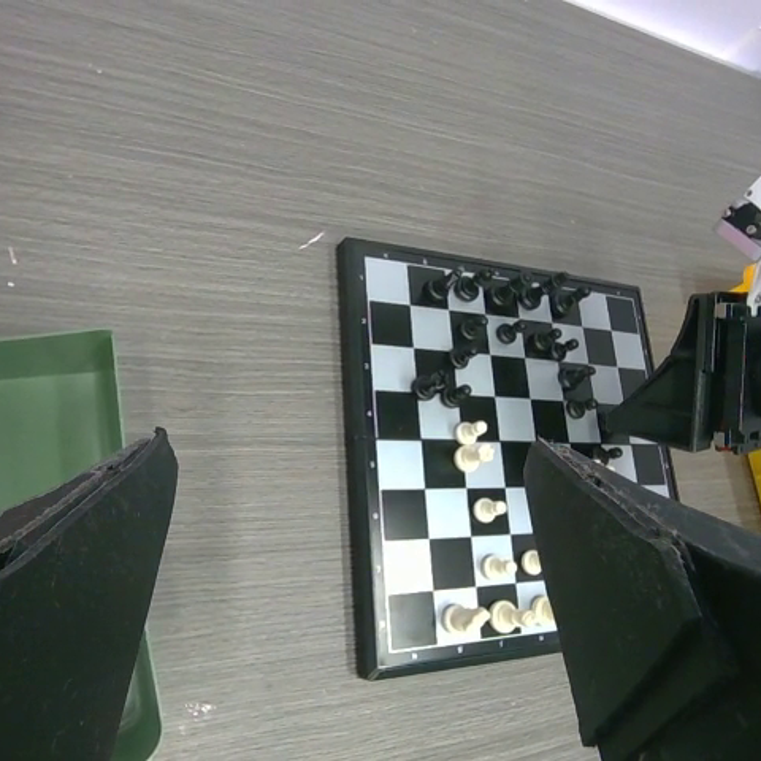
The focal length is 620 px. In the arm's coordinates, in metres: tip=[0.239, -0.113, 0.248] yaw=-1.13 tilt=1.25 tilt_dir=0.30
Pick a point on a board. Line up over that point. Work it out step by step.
Board: at (420, 546)
Where the gripper would land: (188, 545)
Gap right in the picture ≈ 0.140 m
Gap up in the picture ≈ 0.004 m
Picture right, in the arm's axes = (cos(yaw), sin(yaw)) = (cos(-1.13), sin(-1.13)) = (0.427, -0.904)
Picture up, in the arm's axes = (-sin(yaw), cos(yaw)) = (0.904, 0.427)
Move = gap right · picture right + gap up · picture up = 0.140 · (0.427, -0.904) + 0.004 · (0.904, 0.427) = (0.063, -0.125) m
New position = tip + move = (0.239, -0.113) + (0.063, -0.125) = (0.302, -0.238) m
Length of the move = √(0.063² + (-0.125)²) = 0.140 m
Already lined up (within 0.02 m)? 0.140 ≥ 0.02, so no
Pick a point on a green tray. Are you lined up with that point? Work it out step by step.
Green tray: at (22, 408)
Where the gripper would land: (188, 545)
Gap right in the picture ≈ -0.094 m
Gap up in the picture ≈ 0.068 m
Picture right, in the arm's axes = (cos(yaw), sin(yaw)) = (cos(-1.13), sin(-1.13)) = (0.427, -0.904)
Picture up, in the arm's axes = (-sin(yaw), cos(yaw)) = (0.904, 0.427)
Move = gap right · picture right + gap up · picture up = -0.094 · (0.427, -0.904) + 0.068 · (0.904, 0.427) = (0.021, 0.114) m
New position = tip + move = (0.239, -0.113) + (0.021, 0.114) = (0.260, 0.001) m
Length of the move = √(0.021² + 0.114²) = 0.116 m
Lined up (within 0.02 m)? 0.116 ≥ 0.02, so no
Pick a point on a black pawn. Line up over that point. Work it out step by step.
Black pawn: at (573, 376)
Where the gripper would land: (188, 545)
Gap right in the picture ≈ 0.264 m
Gap up in the picture ≈ 0.130 m
Picture right, in the arm's axes = (cos(yaw), sin(yaw)) = (cos(-1.13), sin(-1.13)) = (0.427, -0.904)
Picture up, in the arm's axes = (-sin(yaw), cos(yaw)) = (0.904, 0.427)
Move = gap right · picture right + gap up · picture up = 0.264 · (0.427, -0.904) + 0.130 · (0.904, 0.427) = (0.230, -0.183) m
New position = tip + move = (0.239, -0.113) + (0.230, -0.183) = (0.469, -0.296) m
Length of the move = √(0.230² + (-0.183)²) = 0.294 m
Already lined up (within 0.02 m)? 0.294 ≥ 0.02, so no
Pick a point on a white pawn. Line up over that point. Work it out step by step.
White pawn: at (458, 619)
Where the gripper would land: (188, 545)
Gap right in the picture ≈ 0.159 m
Gap up in the picture ≈ -0.040 m
Picture right, in the arm's axes = (cos(yaw), sin(yaw)) = (cos(-1.13), sin(-1.13)) = (0.427, -0.904)
Picture up, in the arm's axes = (-sin(yaw), cos(yaw)) = (0.904, 0.427)
Move = gap right · picture right + gap up · picture up = 0.159 · (0.427, -0.904) + (-0.040) · (0.904, 0.427) = (0.032, -0.161) m
New position = tip + move = (0.239, -0.113) + (0.032, -0.161) = (0.271, -0.274) m
Length of the move = √(0.032² + (-0.161)²) = 0.164 m
Already lined up (within 0.02 m)? 0.164 ≥ 0.02, so no
